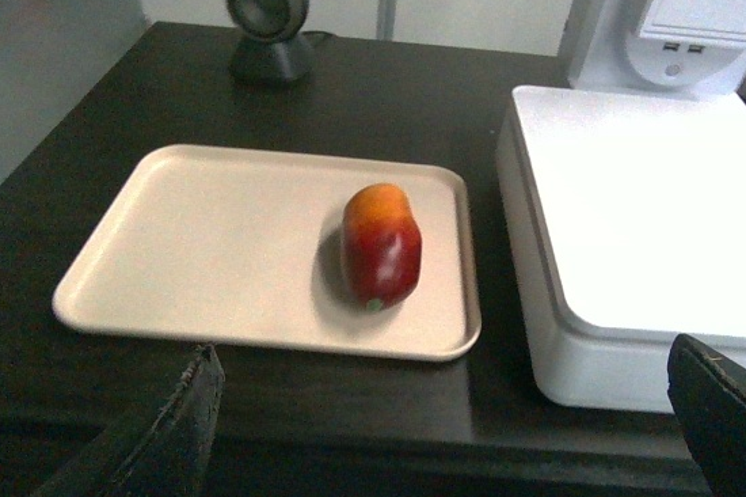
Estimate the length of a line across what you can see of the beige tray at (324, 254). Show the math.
Physical size ≈ 29.8 cm
Edges: (91, 234), (473, 267)
Apparent size = √((473 − 91)² + (267 − 234)²) = 383 px
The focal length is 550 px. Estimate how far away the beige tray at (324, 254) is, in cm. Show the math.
Distance from the camera = focal length × physical size ÷ apparent size = 550 × 29.8 ÷ 383 = 42.8 cm
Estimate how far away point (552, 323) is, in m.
0.320
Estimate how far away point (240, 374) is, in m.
0.358
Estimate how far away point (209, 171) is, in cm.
50.7
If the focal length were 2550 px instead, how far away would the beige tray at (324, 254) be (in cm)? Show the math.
Distance from the camera = focal length × physical size ÷ apparent size = 2550 × 29.8 ÷ 383 = 198.4 cm
